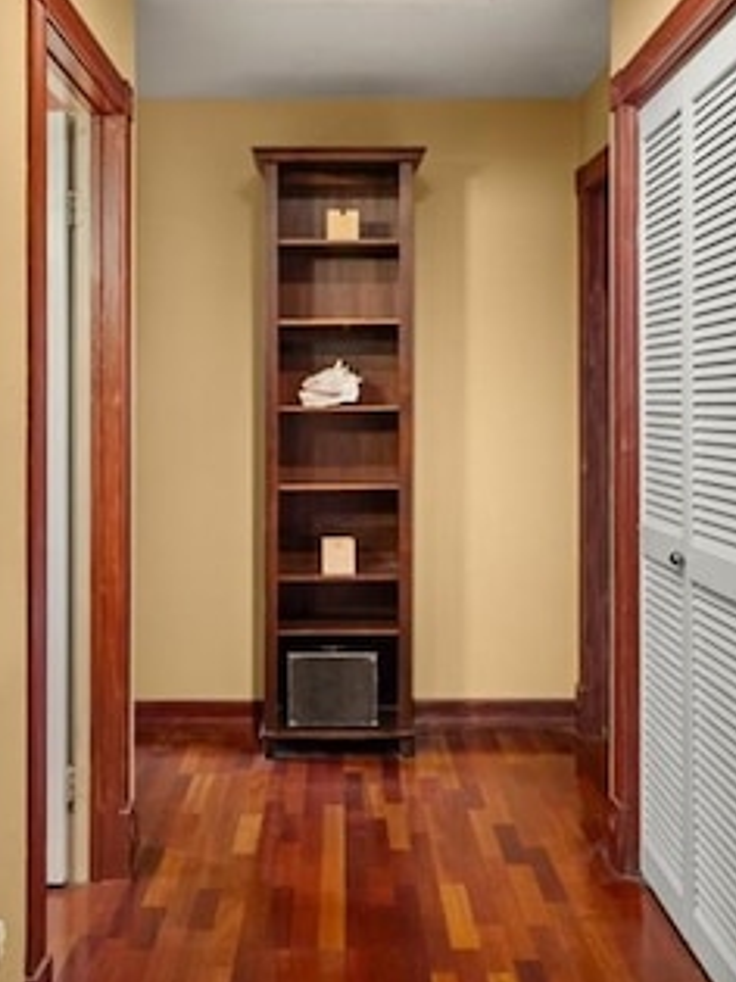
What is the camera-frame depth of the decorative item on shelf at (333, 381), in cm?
502.0
